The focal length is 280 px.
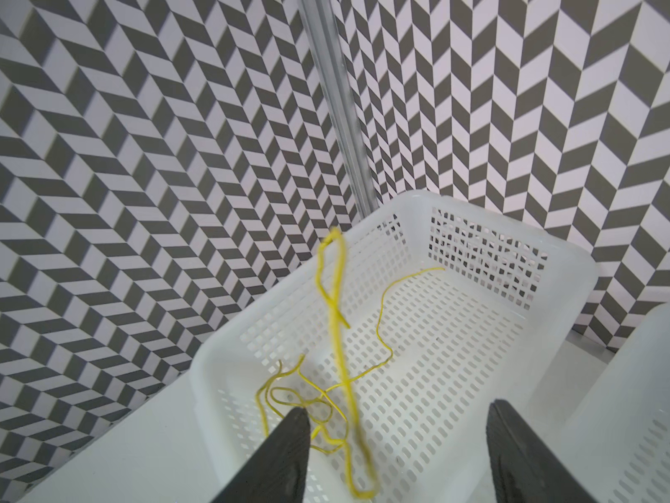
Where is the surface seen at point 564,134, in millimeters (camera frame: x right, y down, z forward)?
(201, -97, 217)

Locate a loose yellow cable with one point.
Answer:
(340,348)

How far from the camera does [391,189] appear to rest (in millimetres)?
486

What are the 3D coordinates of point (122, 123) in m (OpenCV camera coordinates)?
(-0.224, -0.129, 0.352)

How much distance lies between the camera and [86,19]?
1.020 ft

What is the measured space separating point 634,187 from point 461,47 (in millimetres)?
194

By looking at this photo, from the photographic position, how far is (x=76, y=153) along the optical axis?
34.5 cm

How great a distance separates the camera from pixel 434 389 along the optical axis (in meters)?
0.308

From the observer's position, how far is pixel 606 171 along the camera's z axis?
0.202 metres

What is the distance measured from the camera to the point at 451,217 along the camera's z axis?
0.356 metres

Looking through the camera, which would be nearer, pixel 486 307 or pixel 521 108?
pixel 521 108

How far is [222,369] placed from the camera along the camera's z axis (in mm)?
310

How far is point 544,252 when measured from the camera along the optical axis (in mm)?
263

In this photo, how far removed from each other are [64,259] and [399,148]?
428 millimetres

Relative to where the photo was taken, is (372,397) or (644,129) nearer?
(644,129)

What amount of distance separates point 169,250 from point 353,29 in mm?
369

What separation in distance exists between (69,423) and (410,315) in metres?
0.491

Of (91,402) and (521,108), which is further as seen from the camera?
(91,402)
